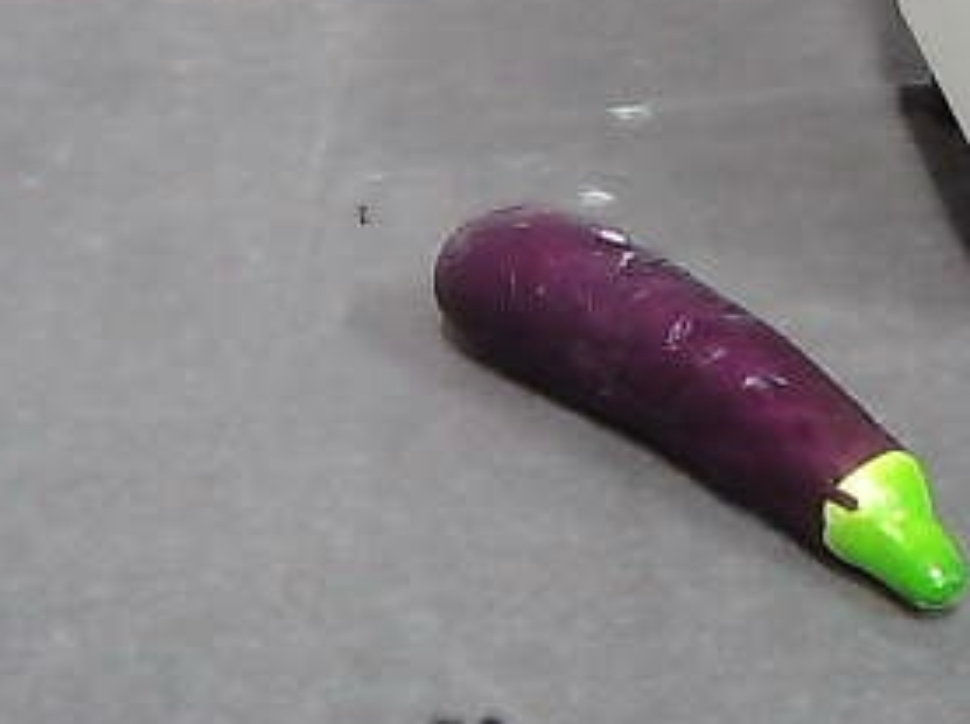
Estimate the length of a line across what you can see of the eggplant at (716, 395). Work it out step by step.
Real span ≈ 3.8 cm
Edge pixels: (678, 463), (759, 320)
Span in pixels = √((759 − 678)² + (463 − 320)²) = 164 px
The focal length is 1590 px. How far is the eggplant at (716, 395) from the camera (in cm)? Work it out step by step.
Depth = focal length × real span ÷ span in pixels = 1590 × 3.8 ÷ 164 = 36.8 cm
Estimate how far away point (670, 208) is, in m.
0.507
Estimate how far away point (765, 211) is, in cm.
50.2
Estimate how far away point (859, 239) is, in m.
0.482
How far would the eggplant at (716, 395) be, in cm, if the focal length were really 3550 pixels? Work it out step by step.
Depth = focal length × real span ÷ span in pixels = 3550 × 3.8 ÷ 164 = 82.3 cm
